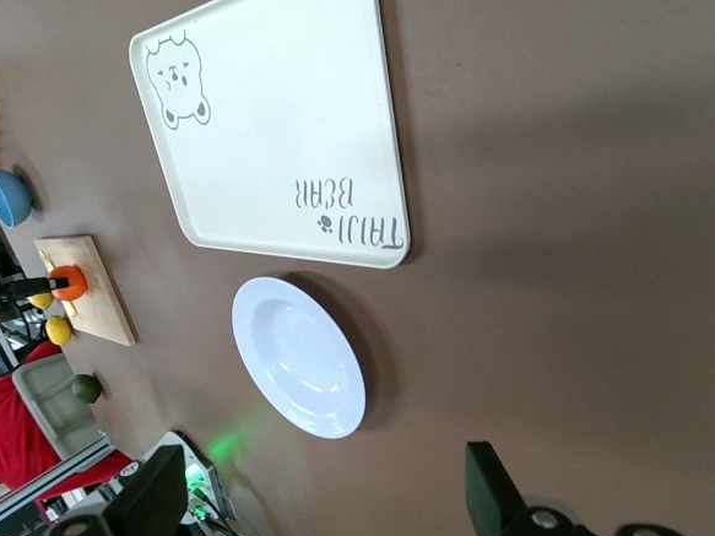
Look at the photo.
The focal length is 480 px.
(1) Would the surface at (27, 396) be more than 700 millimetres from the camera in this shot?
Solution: Yes
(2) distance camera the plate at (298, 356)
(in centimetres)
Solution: Close to 60.8 centimetres.
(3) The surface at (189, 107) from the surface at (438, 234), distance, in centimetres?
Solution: approx 34.6 centimetres
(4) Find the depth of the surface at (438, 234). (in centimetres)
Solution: I'd estimate 41.4 centimetres.
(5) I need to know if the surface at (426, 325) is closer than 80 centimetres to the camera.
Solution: Yes
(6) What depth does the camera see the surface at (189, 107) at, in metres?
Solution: Roughly 0.562 metres from the viewpoint.
